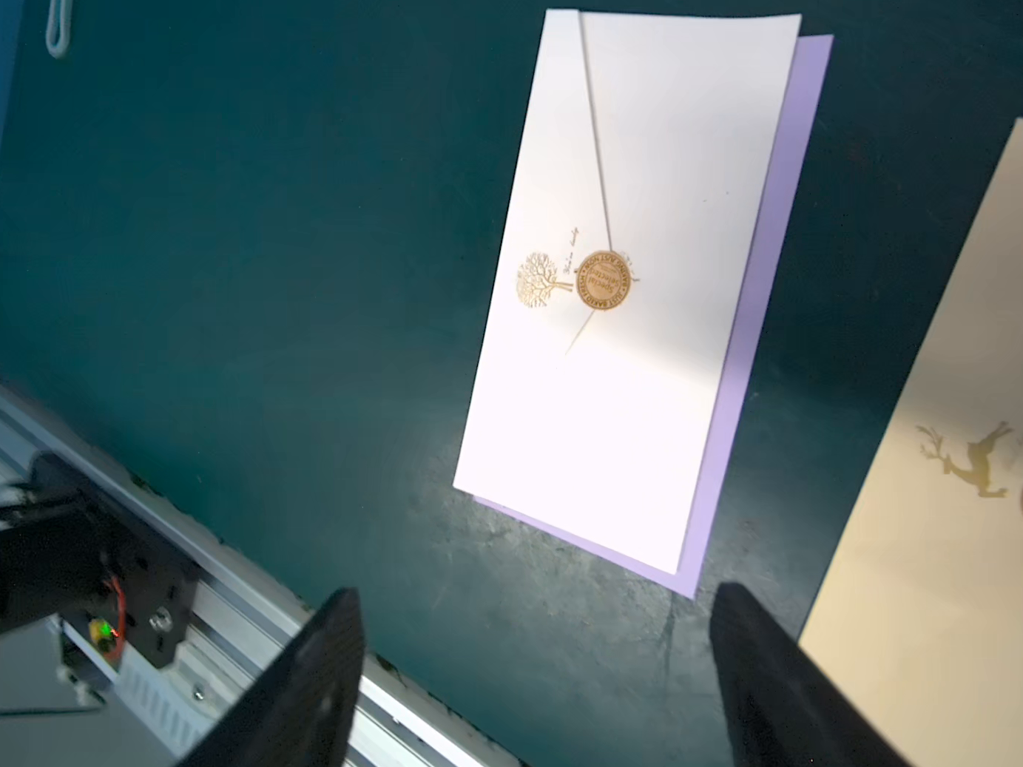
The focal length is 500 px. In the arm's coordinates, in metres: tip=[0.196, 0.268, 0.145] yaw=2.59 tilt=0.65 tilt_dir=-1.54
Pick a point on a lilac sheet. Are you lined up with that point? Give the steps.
Lilac sheet: at (765, 268)
Spot straight below the gripper: (648, 482)
Error right in the image ≈ 0.049 m
Error up in the image ≈ 0.086 m
Image right, in the arm's axes = (cos(yaw), sin(yaw)) = (cos(2.59), sin(2.59)) = (-0.852, 0.524)
Image up, in the arm's axes = (-sin(yaw), cos(yaw)) = (-0.524, -0.852)
Move = error right · image right + error up · image up = 0.049 · (-0.852, 0.524) + 0.086 · (-0.524, -0.852) = (-0.087, -0.048) m
New position = tip + move = (0.196, 0.268) + (-0.087, -0.048) = (0.109, 0.220) m
Length of the move = √((-0.087)² + (-0.048)²) = 0.099 m
Lined up (within 0.02 m)? 0.099 ≥ 0.02, so no
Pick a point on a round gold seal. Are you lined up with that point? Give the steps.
Round gold seal: at (603, 279)
Spot straight below the gripper: (648, 482)
Error right in the image ≈ -0.019 m
Error up in the image ≈ 0.086 m
Image right, in the arm's axes = (cos(yaw), sin(yaw)) = (cos(2.59), sin(2.59)) = (-0.852, 0.524)
Image up, in the arm's axes = (-sin(yaw), cos(yaw)) = (-0.524, -0.852)
Move = error right · image right + error up · image up = -0.019 · (-0.852, 0.524) + 0.086 · (-0.524, -0.852) = (-0.029, -0.083) m
New position = tip + move = (0.196, 0.268) + (-0.029, -0.083) = (0.167, 0.185) m
Length of the move = √((-0.029)² + (-0.083)²) = 0.088 m
Lined up (within 0.02 m)? 0.088 ≥ 0.02, so no
